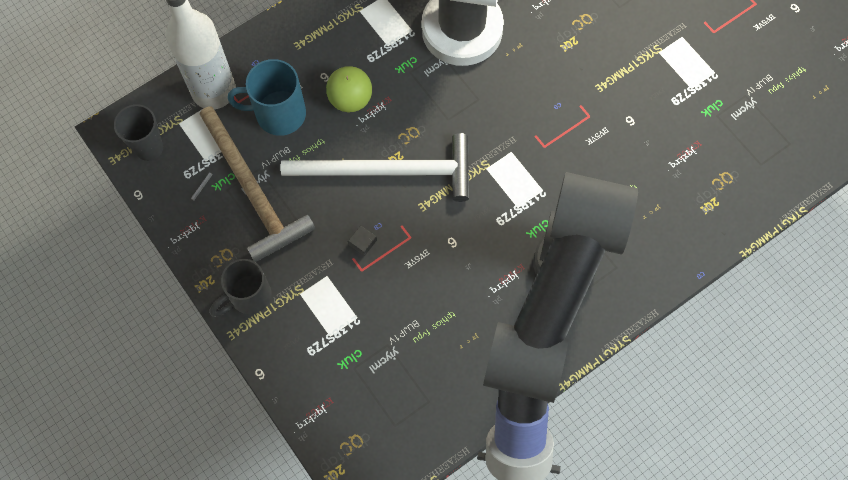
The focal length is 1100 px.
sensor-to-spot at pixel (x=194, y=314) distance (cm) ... 243
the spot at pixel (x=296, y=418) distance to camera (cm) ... 168
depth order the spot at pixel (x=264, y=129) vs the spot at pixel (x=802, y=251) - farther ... spot at pixel (x=802, y=251)
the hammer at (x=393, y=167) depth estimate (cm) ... 179
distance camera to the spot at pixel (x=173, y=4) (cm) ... 159
